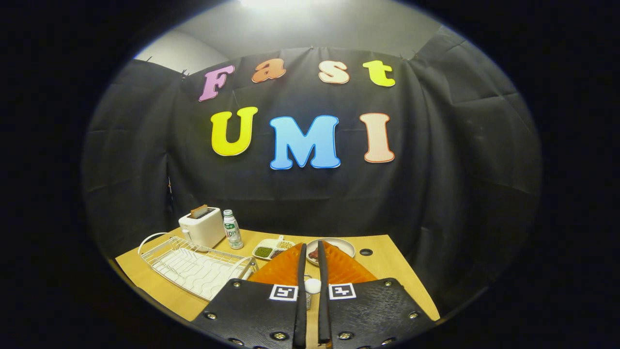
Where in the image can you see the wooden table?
(145, 276)

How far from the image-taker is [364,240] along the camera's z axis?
26.49 inches

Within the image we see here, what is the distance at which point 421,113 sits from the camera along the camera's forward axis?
0.658 meters

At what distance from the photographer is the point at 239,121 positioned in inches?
29.04

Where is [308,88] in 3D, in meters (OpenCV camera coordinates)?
(-0.032, -0.561, 0.709)

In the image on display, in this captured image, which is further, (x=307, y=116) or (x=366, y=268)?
(x=307, y=116)

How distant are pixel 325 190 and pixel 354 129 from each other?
1.243 feet

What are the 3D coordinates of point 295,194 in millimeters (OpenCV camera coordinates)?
(-95, 79, 784)

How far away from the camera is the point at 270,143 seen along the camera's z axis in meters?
0.752

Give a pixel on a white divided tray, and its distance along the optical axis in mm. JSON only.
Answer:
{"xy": [272, 248], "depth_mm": 581}

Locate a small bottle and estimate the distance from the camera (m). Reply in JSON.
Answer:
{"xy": [232, 229], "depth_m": 0.544}

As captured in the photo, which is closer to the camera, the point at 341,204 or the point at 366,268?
the point at 366,268

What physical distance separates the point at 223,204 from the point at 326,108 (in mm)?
822

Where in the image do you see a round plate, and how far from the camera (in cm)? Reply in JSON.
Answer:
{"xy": [341, 245], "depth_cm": 61.6}

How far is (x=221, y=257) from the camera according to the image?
0.470m

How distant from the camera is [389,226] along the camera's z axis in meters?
0.788

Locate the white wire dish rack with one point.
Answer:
[193,266]

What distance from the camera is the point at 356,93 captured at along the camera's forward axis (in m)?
0.708

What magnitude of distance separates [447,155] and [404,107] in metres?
0.383

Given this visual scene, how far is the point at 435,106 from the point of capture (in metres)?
0.585

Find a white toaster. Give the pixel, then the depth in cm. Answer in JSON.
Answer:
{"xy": [202, 226], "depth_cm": 48.6}

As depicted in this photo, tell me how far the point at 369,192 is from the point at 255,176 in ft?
1.937
